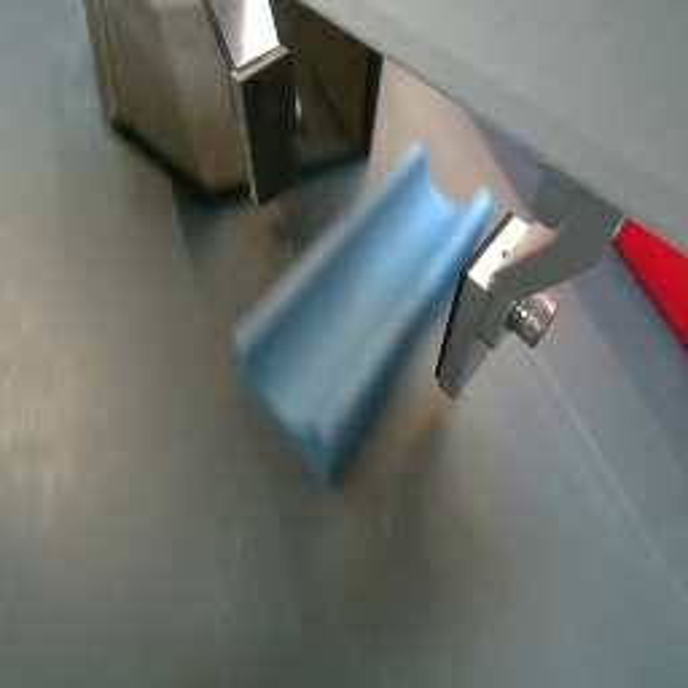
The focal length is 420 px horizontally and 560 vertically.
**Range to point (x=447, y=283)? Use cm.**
15 cm

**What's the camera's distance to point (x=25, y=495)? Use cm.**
12 cm

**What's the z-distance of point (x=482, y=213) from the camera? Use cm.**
16 cm

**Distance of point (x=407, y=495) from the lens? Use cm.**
13 cm

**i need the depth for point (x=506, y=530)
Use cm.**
13 cm

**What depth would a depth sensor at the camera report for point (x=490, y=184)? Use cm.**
20 cm

